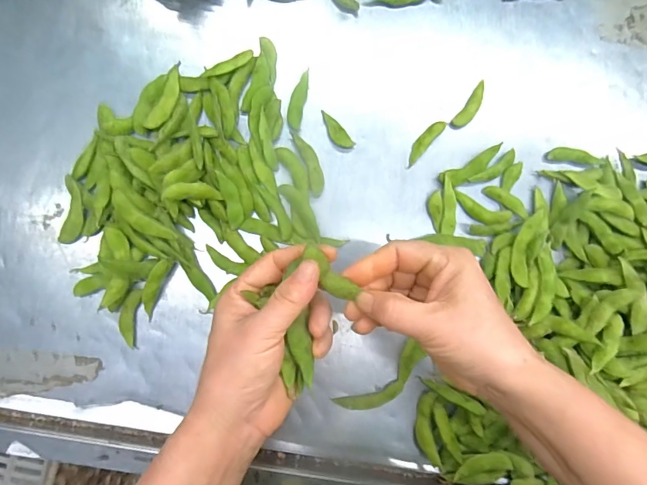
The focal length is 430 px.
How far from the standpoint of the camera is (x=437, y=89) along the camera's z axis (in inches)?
16.73

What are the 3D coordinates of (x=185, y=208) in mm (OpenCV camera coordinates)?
(-124, -30, 389)

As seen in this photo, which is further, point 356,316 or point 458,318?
point 356,316

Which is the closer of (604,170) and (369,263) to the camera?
(369,263)

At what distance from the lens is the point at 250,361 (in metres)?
0.245

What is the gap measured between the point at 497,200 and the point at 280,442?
0.306 meters

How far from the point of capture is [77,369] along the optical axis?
383mm

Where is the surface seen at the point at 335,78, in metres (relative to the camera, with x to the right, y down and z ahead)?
(0.011, -0.159, 0.420)

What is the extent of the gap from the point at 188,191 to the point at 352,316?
18.0cm

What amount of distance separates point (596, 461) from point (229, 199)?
319mm

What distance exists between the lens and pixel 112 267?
36.2cm

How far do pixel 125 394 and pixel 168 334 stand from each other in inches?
2.43

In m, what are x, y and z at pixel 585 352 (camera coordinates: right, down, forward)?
(0.224, 0.094, 0.371)

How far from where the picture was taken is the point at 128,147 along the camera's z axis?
1.213 ft

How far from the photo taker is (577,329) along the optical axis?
369 mm

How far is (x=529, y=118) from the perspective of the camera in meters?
0.427

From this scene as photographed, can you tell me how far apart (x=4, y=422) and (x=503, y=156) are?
0.513 m

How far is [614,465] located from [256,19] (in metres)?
0.443

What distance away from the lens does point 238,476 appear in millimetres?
255

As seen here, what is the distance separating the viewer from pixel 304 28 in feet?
1.375

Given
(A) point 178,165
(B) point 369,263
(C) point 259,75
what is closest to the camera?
(B) point 369,263

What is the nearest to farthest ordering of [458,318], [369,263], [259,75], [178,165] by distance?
[458,318] → [369,263] → [178,165] → [259,75]

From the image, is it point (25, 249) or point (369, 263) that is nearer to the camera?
point (369, 263)
